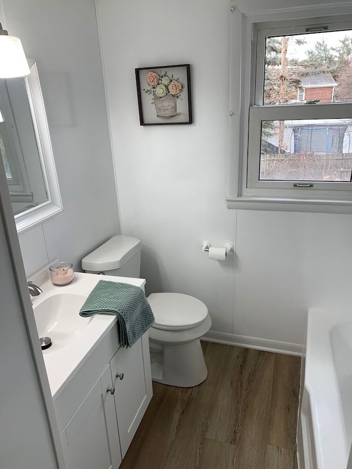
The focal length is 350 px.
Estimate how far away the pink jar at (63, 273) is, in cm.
177.1
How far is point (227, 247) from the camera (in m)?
2.354
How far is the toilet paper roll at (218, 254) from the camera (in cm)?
228.9
